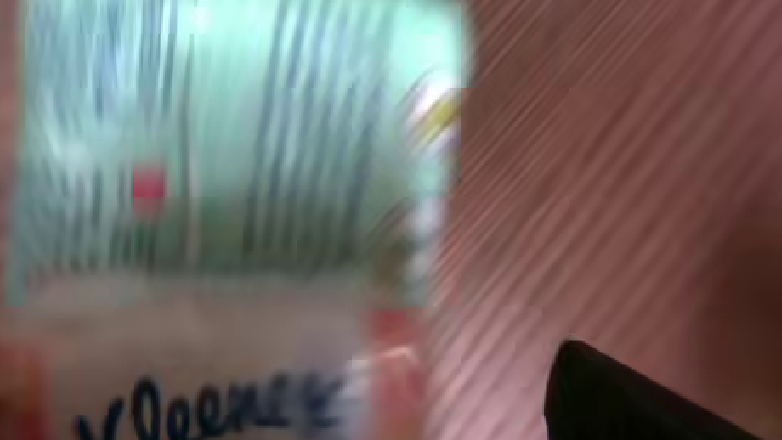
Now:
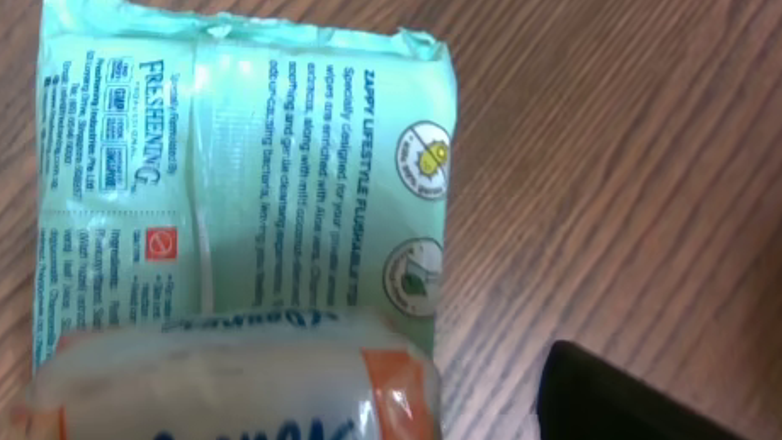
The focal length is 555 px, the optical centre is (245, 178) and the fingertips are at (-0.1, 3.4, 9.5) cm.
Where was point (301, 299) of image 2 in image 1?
[293, 251]
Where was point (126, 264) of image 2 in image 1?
[110, 207]
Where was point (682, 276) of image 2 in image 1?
[645, 268]
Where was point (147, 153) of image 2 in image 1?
[140, 92]
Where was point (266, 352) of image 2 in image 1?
[261, 299]
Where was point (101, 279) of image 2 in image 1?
[82, 220]
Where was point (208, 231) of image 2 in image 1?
[198, 178]
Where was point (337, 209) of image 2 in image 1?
[336, 162]
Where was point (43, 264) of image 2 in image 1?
[21, 203]
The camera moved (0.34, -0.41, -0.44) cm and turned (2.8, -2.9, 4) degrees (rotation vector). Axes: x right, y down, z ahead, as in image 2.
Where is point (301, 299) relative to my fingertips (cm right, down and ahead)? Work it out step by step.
Match in image 1: (293, 251)
Lens distortion: small
Without the rotation = (293, 251) rotated by (-2.8, 2.9, -4) degrees = (328, 275)
Disparity in x = 328 − 301 = 27 px
Pixels from centre = 328 − 245 = 83 px
Depth = (focal length × move right − pixels from centre × move ahead) / disparity = (555 × 0.34 − 83 × (-0.44)) / 27 = (188.7 − (-36.52)) / 27 = 225.22 / 27 = 8.3 cm
Right of the camera = (x − centre x) × depth / focal length = (301 − 245) × 8.3 / 555 = 0.8 cm
Down from the camera = (y − centre y) × depth / focal length = (299 − 178) × 8.3 / 555 = 1.8 cm
Offset = (right, down, depth) − fingertips = (0.8, 1.8, 8.3) − (-0.1, 3.4, 9.5) = (0.9, -1.6, -1.2) cm
Between the fingers? no
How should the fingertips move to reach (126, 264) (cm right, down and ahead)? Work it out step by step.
Match in image 1: (110, 207)
Lens distortion: small
Without the rotation = (110, 207) rotated by (-2.8, 2.9, -4) degrees = (142, 242)
Disparity in y = 242 − 264 = -22 px
Pixels from centre = 242 − 178 = 64 px
Depth = (focal length × move down − pixels from centre × move ahead) / disparity = (555 × (-0.41) − 64 × (-0.44)) / (-22) = (-227.55 − (-28.16)) / (-22) = -199.39 / (-22) = 9.1 cm
Right of the camera = (x − centre x) × depth / focal length = (126 − 245) × 9.1 / 555 = -2.0 cm
Down from the camera = (y − centre y) × depth / focal length = (264 − 178) × 9.1 / 555 = 1.4 cm
Offset = (right, down, depth) − fingertips = (-2.0, 1.4, 9.1) − (-0.1, 3.4, 9.5) = (-1.9, -2.0, -0.4) cm
Between the fingers? no
